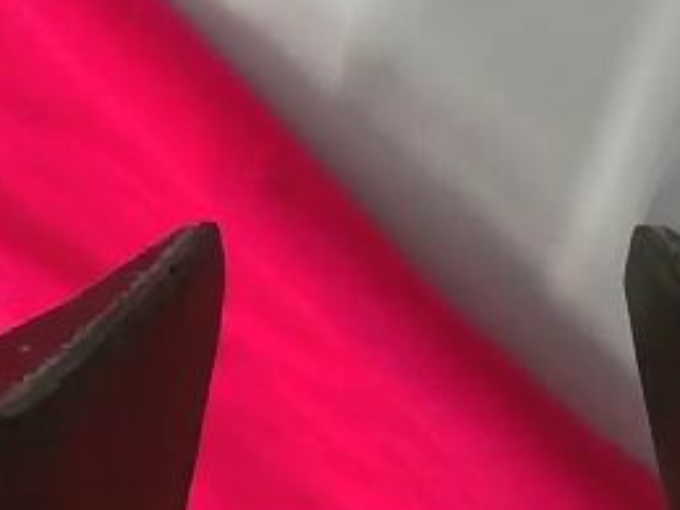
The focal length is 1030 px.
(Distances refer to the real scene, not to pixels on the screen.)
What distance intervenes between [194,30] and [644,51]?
7.7 cm

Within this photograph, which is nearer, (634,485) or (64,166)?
(634,485)

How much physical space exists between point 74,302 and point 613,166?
2.96 inches

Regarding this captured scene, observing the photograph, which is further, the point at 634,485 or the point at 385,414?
the point at 385,414

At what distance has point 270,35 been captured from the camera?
16.5cm

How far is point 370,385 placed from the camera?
17.8 centimetres

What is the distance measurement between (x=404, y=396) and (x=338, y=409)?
0.054 feet

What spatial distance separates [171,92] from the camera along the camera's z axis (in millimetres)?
172

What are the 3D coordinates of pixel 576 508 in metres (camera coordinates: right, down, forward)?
(0.037, 0.039, 0.163)

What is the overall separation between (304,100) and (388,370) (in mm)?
46

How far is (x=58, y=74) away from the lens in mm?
187

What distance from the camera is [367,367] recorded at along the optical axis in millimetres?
176

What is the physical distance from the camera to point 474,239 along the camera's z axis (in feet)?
0.530

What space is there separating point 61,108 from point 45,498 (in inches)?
4.60

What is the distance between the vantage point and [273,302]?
0.598ft

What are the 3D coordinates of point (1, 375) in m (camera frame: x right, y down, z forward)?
(-0.029, 0.010, 0.093)

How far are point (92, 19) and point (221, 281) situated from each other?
0.181 ft

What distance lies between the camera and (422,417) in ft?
0.568

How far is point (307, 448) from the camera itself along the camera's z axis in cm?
19.5

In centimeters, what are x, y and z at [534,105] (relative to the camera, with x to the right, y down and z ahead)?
(2.8, -2.2, 14.5)
